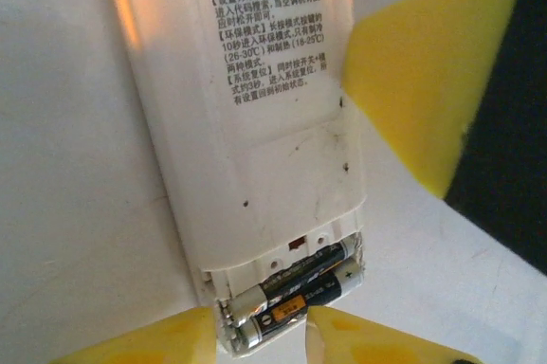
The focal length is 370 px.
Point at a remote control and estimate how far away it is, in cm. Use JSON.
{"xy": [254, 149], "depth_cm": 8.1}
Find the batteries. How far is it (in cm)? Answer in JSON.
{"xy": [297, 291], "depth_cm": 10.5}
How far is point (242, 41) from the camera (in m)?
0.073
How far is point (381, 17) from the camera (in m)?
0.069
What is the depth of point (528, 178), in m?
0.050
